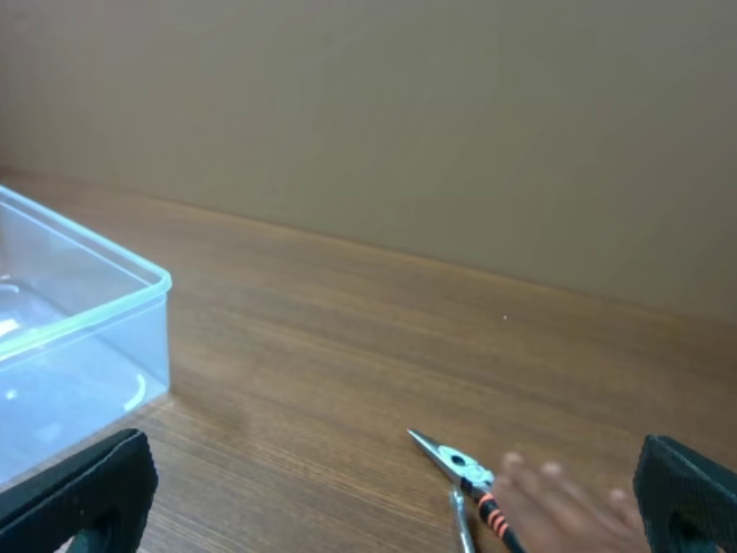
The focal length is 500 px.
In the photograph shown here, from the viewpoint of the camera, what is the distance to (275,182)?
0.710 m

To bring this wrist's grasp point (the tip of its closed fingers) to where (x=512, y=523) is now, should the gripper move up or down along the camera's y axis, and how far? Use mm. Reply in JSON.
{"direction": "down", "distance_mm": 107}

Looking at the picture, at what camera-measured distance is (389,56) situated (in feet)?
1.898

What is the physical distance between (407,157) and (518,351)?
279 mm

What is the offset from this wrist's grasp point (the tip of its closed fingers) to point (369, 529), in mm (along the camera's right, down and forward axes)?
(-4, 117, 204)

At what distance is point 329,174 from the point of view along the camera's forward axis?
671 mm

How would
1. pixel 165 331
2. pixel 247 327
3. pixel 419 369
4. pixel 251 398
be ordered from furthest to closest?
1. pixel 247 327
2. pixel 419 369
3. pixel 251 398
4. pixel 165 331

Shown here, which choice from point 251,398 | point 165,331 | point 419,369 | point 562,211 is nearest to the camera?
point 165,331

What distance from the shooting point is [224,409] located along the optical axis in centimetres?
38.6

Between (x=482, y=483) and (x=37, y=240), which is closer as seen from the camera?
(x=482, y=483)

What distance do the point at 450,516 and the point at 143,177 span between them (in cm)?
70.8

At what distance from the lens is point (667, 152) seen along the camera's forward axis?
50.5 cm

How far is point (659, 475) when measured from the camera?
0.279 ft

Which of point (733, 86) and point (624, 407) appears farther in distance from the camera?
point (733, 86)

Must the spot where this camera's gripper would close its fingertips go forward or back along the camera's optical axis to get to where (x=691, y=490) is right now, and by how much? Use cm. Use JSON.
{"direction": "back", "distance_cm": 2.0}

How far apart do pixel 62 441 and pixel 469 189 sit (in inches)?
18.64

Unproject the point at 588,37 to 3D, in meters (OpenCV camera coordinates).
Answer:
(0.225, -0.243, 0.492)

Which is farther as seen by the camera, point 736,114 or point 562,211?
point 562,211

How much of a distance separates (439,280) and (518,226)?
4.58 inches

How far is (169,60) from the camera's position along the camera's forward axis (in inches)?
27.43

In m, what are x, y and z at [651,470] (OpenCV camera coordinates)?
(0.052, 0.035, 0.088)

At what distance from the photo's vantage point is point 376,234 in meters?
0.681

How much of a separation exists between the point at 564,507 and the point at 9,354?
1.042 ft

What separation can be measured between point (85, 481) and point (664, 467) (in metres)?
0.094

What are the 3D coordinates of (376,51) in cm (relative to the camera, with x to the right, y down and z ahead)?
(1.1, -26.4, 58.2)

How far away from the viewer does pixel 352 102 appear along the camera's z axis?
61.8 centimetres

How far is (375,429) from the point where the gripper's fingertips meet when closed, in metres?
0.292
